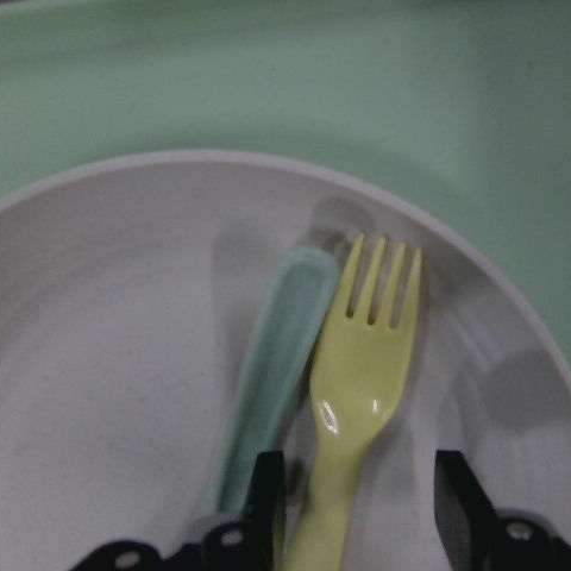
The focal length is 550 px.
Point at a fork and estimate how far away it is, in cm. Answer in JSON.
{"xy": [361, 362], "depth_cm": 14.9}
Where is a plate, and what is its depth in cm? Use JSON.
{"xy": [99, 296], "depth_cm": 14.7}
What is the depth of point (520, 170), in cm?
15.4
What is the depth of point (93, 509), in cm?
15.4
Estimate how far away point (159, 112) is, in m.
0.147
